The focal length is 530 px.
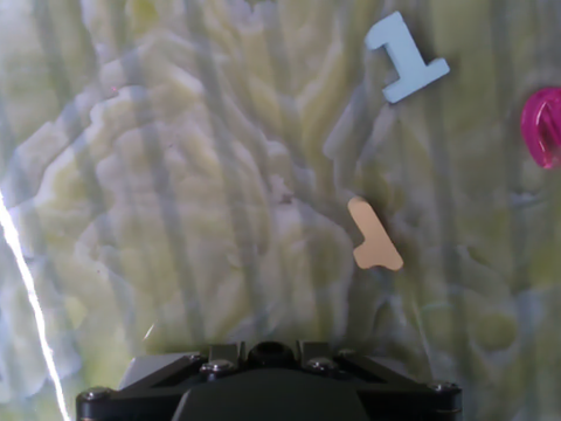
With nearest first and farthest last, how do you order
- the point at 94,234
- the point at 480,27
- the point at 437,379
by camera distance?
the point at 480,27 < the point at 94,234 < the point at 437,379

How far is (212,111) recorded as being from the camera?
29.5cm

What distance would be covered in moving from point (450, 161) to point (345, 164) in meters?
0.060

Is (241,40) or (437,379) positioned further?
(437,379)

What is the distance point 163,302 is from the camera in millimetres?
326

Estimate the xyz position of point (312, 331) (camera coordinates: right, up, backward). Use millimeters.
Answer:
(20, -76, -331)

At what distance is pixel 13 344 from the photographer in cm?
33.3

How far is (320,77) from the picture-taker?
29.0 cm

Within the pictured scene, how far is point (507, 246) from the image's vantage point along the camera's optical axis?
1.036 ft

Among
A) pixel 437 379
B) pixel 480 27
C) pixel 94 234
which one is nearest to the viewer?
pixel 480 27

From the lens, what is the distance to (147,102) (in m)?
0.294

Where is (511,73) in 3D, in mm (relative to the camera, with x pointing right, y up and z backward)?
(126, 75, -290)

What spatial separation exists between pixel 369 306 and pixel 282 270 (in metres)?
0.059

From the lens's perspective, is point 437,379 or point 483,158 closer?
point 483,158

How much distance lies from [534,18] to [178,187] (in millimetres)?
216

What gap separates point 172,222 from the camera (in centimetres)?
31.2

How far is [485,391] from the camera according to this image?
341 mm

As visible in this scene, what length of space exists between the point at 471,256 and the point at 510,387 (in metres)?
0.094

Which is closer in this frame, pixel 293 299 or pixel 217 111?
pixel 217 111

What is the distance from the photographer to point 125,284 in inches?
12.70

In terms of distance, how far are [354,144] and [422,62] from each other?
57 mm

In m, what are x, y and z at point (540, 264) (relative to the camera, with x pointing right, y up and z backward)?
(0.156, -0.033, -0.319)

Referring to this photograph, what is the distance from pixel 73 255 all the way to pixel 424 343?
0.223 meters
